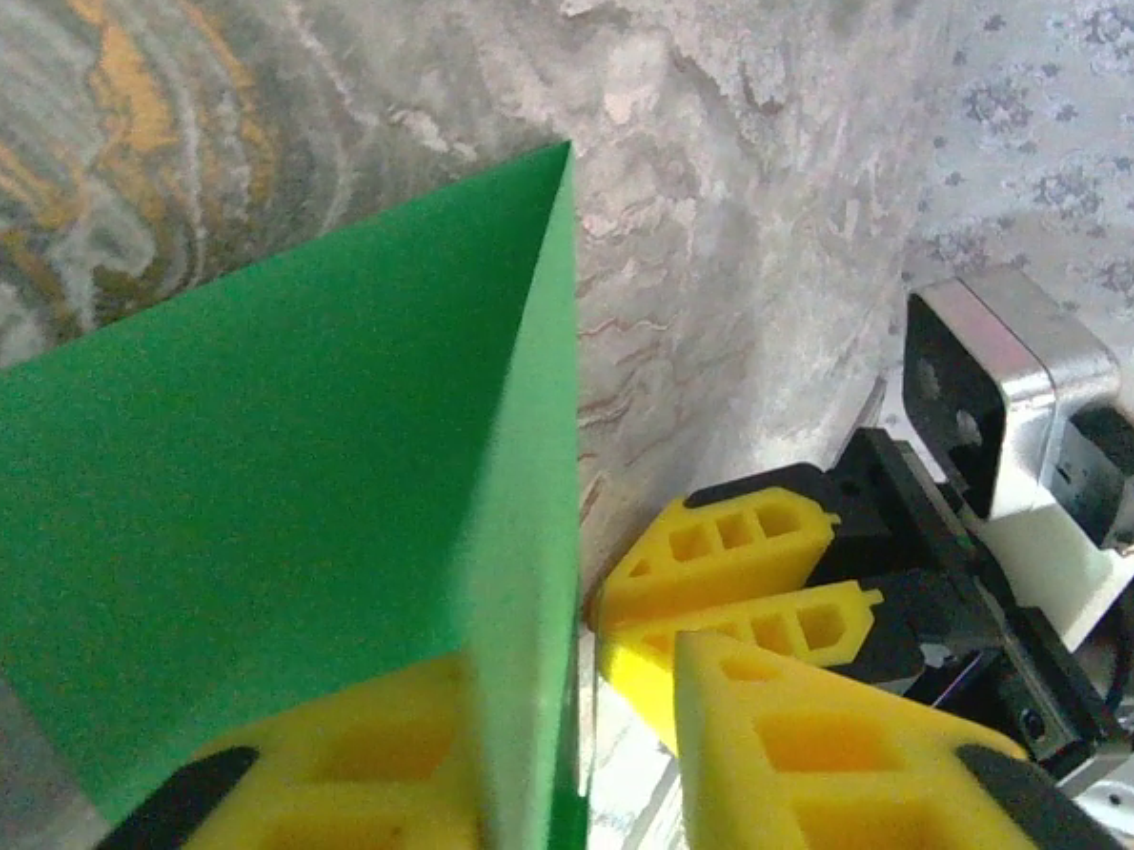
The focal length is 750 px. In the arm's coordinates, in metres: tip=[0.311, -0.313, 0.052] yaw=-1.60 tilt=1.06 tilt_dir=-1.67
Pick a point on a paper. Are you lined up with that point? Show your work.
Paper: pixel (298, 507)
Where the gripper would land if it went straight down: (375, 570)
Offset right in the picture ≈ -0.022 m
Offset up in the picture ≈ 0.032 m
Picture right, in the arm's axes = (cos(yaw), sin(yaw)) = (cos(-1.60), sin(-1.60)) = (-0.029, -1.000)
Picture up, in the arm's axes = (-sin(yaw), cos(yaw)) = (1.000, -0.029)
Move = offset right × picture right + offset up × picture up = -0.022 × (-0.029, -1.000) + 0.032 × (1.000, -0.029) = (0.033, 0.021) m
Target = tip + move = (0.311, -0.313) + (0.033, 0.021) = (0.344, -0.292) m
Length of the move = √(0.033² + 0.021²) = 0.039 m
Lined up (within 0.02 m)? 0.039 ≥ 0.02, so no
